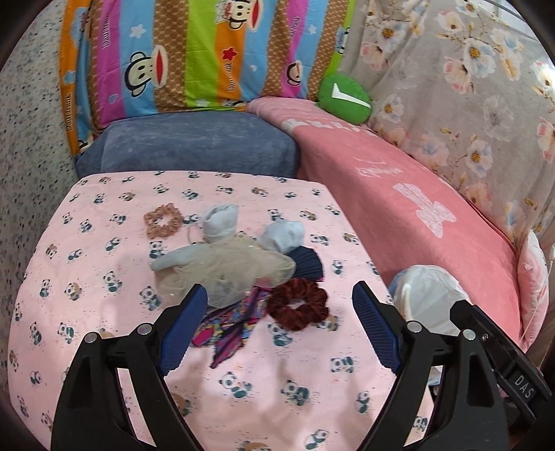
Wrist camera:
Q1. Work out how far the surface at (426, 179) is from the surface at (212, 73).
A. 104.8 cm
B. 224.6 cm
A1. A.

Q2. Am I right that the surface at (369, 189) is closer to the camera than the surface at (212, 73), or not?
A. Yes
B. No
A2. A.

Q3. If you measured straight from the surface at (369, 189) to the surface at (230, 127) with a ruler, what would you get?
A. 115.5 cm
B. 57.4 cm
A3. B.

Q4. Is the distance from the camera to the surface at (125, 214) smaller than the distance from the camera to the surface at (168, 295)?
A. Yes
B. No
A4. B.

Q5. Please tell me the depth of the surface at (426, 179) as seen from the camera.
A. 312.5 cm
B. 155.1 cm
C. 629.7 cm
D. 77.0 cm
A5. D.

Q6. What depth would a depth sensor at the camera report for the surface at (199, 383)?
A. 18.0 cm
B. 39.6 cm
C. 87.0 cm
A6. A.

